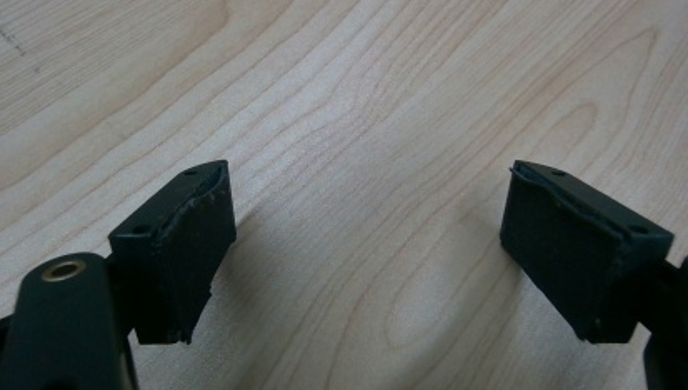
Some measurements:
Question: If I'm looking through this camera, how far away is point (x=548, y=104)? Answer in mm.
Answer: It's roughly 121 millimeters from the lens.

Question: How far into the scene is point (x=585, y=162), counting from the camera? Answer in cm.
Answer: It's roughly 11.2 centimeters from the lens.

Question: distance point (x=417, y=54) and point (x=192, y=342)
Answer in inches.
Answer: I get 4.6 inches.

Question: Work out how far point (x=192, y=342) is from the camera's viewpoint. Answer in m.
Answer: That's 0.091 meters.

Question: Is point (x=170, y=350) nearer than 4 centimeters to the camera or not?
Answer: Nope.

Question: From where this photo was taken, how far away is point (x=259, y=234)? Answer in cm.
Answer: It's roughly 10.2 centimeters from the lens.

